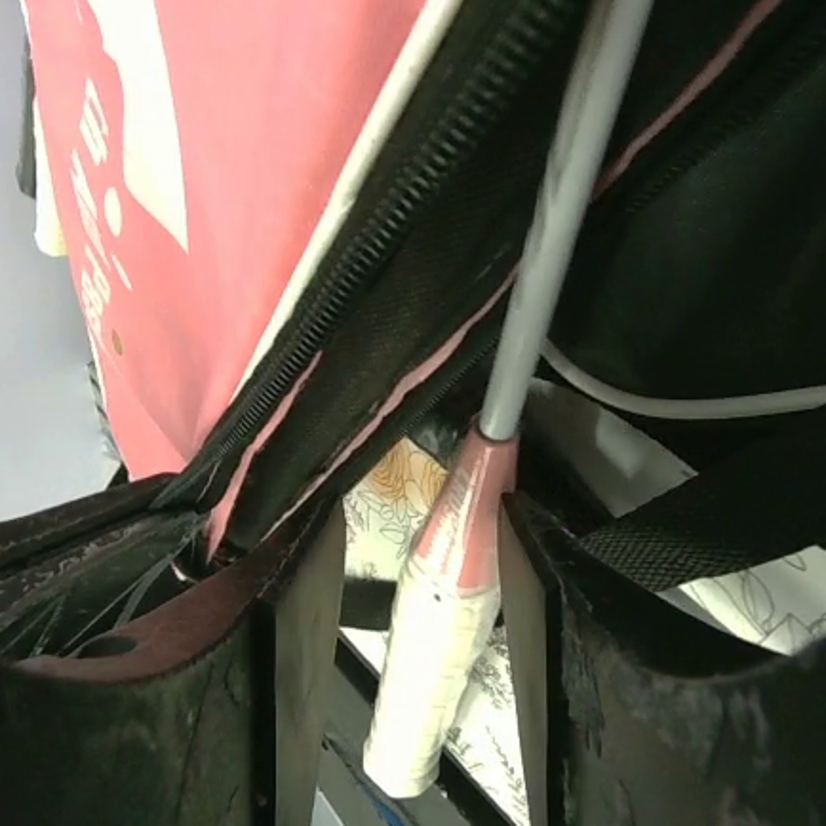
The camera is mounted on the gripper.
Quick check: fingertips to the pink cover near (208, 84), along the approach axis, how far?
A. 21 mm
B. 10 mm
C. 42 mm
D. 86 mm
C.
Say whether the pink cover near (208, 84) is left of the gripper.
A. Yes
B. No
A.
